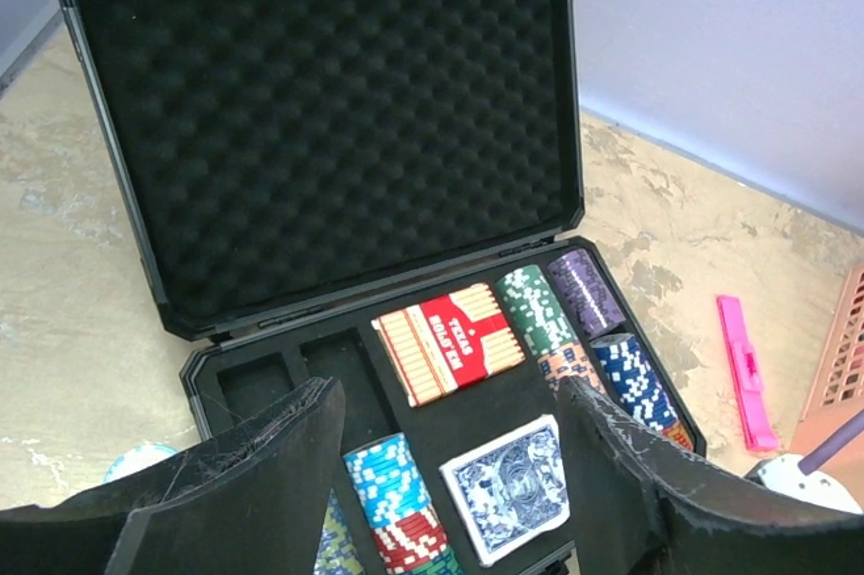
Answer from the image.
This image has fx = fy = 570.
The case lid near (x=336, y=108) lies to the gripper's left.
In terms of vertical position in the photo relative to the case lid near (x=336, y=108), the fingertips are further down.
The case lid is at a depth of 38 cm.
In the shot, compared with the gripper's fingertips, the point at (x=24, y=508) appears lower.
